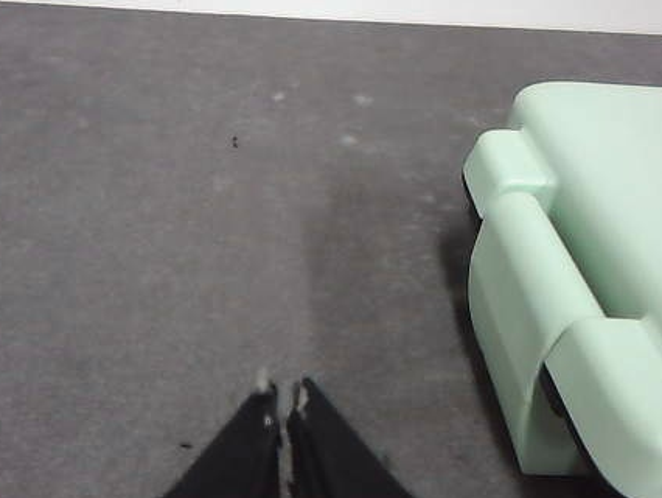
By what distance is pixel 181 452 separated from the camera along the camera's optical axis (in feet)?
0.827

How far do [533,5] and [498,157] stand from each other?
0.468 metres

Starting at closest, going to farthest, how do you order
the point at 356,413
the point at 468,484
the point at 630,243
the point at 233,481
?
the point at 233,481
the point at 630,243
the point at 468,484
the point at 356,413

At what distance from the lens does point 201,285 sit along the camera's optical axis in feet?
1.080

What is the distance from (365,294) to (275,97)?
0.231m

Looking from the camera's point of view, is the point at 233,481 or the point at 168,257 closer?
the point at 233,481

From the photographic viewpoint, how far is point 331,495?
0.083 meters

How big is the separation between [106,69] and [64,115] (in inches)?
3.48

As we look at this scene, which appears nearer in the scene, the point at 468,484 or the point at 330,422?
the point at 330,422

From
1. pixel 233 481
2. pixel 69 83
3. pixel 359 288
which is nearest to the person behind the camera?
pixel 233 481

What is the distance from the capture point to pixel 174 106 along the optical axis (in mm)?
489

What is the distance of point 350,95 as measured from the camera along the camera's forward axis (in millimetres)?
529

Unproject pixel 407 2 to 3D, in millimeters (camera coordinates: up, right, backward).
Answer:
(238, 74, -683)

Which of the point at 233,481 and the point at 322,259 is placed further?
the point at 322,259

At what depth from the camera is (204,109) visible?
488 mm

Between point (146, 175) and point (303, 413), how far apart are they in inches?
12.92

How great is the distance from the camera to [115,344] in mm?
293

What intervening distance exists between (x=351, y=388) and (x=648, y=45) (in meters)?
0.546

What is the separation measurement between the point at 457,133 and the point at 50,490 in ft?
1.154

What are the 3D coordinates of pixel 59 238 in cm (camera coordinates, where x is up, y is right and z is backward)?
(0.5, -13.7, -34.9)

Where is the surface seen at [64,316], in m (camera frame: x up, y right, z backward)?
(-0.030, -0.116, -0.303)

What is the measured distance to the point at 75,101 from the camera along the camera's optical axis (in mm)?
483

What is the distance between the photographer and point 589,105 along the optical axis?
1.043 feet
